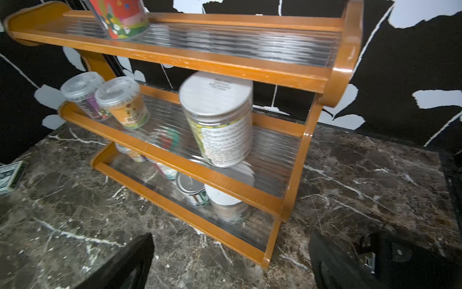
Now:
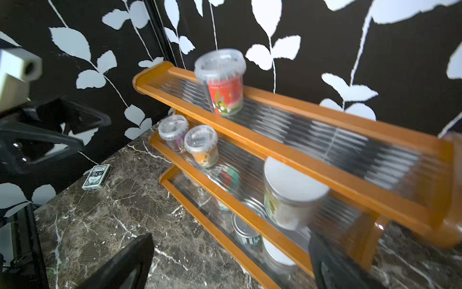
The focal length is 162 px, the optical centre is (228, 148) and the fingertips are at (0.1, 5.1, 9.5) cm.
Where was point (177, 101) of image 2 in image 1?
[67, 36]
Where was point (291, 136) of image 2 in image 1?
[210, 46]
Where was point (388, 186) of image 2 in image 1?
[293, 63]
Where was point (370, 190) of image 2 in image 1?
[274, 65]
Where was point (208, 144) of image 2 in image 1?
[126, 95]
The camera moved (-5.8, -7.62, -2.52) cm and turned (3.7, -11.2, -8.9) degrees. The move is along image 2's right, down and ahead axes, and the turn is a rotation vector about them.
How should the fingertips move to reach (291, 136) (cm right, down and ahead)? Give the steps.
Match in image 1: (210, 46)
Lens distortion: small
With the camera's turn undone = (210, 46) rotated by (-3.7, 11.2, 8.9) degrees = (256, 60)
Parallax in y = 60 - 136 = -76 px
Pixels from centre = 60 - 148 = -88 px
Depth = (focal length * move down - pixels from centre * move ahead) / parallax = (162 * (-7.62) - (-88) * (-2.52)) / (-76) = (-1234.44 - 221.76) / (-76) = -1456.2 / (-76) = 19.2 cm
Right of the camera = (x - centre x) * depth / focal length = (291 - 228) * 19.2 / 162 = 7.5 cm
Down from the camera = (y - centre y) * depth / focal length = (136 - 148) * 19.2 / 162 = -1.4 cm
Offset = (right, down, depth) - fingertips = (7.5, -1.4, 19.2) - (0.1, 5.1, 9.5) = (7.4, -6.5, 9.7) cm
Between the fingers? no
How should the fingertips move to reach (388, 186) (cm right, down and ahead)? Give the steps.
Match in image 1: (293, 63)
Lens distortion: small
With the camera's turn undone = (293, 63) rotated by (-3.7, 11.2, 8.9) degrees = (344, 82)
Parallax in y = 82 - 186 = -104 px
Pixels from centre = 82 - 148 = -66 px
Depth = (focal length * move down - pixels from centre * move ahead) / parallax = (162 * (-7.62) - (-66) * (-2.52)) / (-104) = (-1234.44 - 166.32) / (-104) = -1400.76 / (-104) = 13.5 cm
Right of the camera ≈ 13.3 cm
Down from the camera ≈ 3.0 cm
Offset = (right, down, depth) - fingertips = (13.3, 3.0, 13.5) - (0.1, 5.1, 9.5) = (13.2, -2.1, 4.0) cm
Between the fingers? no
